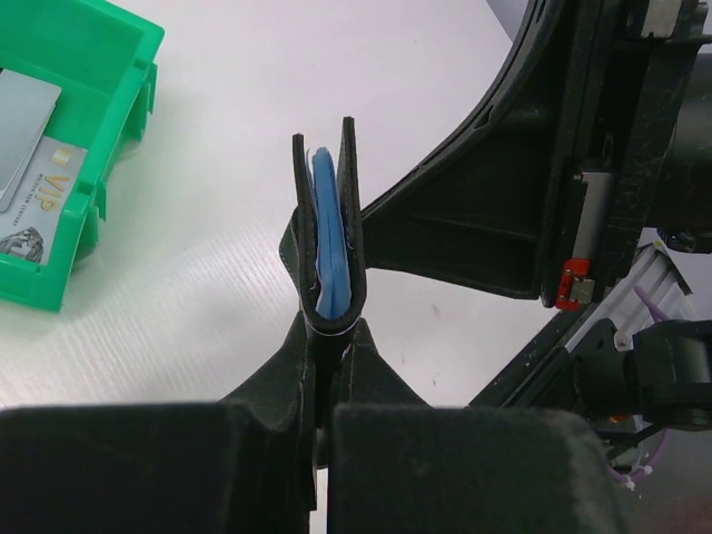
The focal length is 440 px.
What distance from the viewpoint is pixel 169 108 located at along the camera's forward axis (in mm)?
342

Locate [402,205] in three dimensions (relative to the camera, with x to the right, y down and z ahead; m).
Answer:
(0.016, -0.025, 0.162)

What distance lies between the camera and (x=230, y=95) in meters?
0.372

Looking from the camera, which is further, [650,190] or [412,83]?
[412,83]

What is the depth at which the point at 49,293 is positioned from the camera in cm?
23.2

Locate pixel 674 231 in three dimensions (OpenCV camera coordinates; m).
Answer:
(0.107, -0.014, 0.145)

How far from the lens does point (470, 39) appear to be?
0.578m

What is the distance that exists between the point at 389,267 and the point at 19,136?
0.262 metres

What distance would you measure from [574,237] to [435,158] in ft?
0.178

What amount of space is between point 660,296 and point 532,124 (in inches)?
23.56

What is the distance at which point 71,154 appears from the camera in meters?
0.289

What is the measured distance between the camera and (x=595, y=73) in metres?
0.115

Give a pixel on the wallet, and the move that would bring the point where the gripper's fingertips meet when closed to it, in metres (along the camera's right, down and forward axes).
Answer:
[352, 223], offset (0.005, -0.031, -0.043)

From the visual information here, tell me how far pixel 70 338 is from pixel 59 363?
0.050 feet

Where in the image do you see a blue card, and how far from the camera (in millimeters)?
(329, 239), 104 millimeters

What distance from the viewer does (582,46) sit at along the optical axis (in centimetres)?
11.4

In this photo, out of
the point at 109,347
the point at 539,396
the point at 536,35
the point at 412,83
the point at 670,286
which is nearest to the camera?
the point at 536,35

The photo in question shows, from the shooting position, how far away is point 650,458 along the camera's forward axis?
0.484m

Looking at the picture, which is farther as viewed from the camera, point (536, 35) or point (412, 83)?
point (412, 83)
